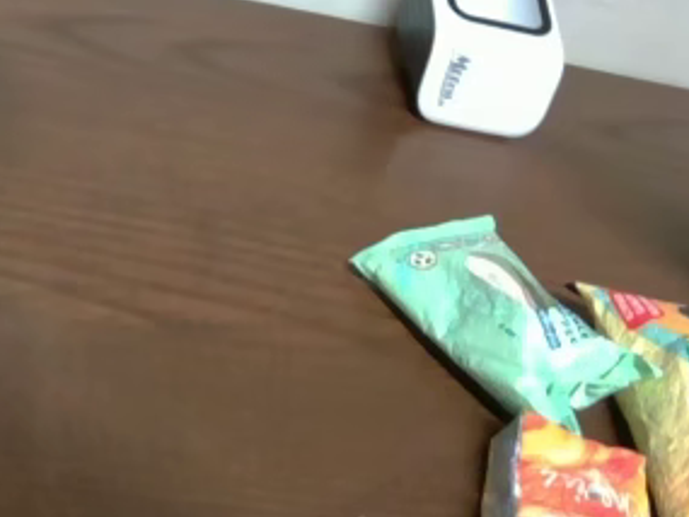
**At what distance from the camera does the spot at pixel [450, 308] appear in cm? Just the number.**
34.2

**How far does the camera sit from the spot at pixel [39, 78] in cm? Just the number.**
41.2

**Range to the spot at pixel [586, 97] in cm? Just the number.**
62.9

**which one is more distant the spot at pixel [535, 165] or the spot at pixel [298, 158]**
spot at pixel [535, 165]

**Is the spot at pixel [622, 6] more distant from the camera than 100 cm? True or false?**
False

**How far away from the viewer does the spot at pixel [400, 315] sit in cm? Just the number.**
36.3

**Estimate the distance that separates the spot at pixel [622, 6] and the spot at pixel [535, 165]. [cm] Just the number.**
20.5

